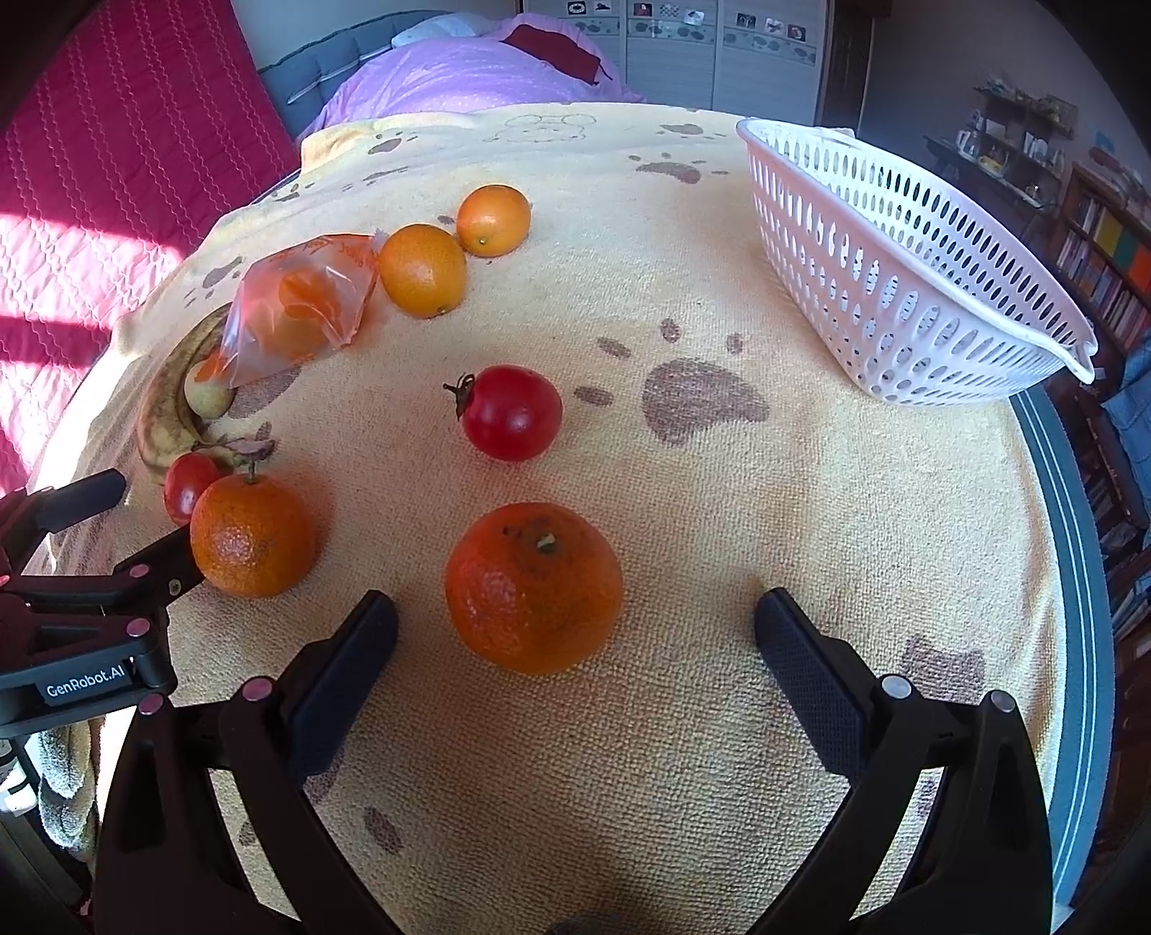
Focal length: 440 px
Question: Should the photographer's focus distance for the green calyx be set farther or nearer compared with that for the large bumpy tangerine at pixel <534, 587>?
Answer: farther

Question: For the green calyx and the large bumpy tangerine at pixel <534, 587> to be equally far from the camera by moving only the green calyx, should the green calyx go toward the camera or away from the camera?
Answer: toward the camera

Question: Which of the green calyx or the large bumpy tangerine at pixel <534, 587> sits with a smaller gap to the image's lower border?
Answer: the large bumpy tangerine

